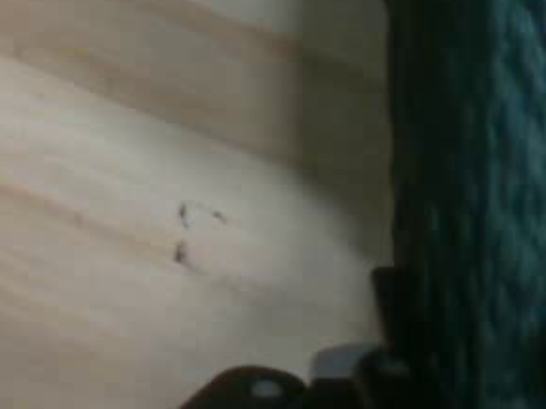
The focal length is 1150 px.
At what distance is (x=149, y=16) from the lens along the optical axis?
227 mm

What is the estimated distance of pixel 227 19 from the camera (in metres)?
0.226

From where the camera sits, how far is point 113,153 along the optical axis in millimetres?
241

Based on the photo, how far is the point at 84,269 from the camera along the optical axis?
249 mm

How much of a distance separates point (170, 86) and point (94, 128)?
0.77 inches

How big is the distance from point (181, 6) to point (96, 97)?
27 mm

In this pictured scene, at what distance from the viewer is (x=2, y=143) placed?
23.9 centimetres

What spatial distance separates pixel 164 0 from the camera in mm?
226

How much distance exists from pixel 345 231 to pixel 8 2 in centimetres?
8.2

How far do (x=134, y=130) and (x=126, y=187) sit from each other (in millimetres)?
13

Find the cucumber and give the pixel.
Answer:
(503, 8)

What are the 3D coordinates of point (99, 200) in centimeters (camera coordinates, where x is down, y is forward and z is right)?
(-0.1, 24.6, -3.7)

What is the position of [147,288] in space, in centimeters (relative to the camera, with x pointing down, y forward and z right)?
(1.8, 24.7, -2.7)

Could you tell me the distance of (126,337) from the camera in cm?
24.9

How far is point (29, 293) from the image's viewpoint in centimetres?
25.0
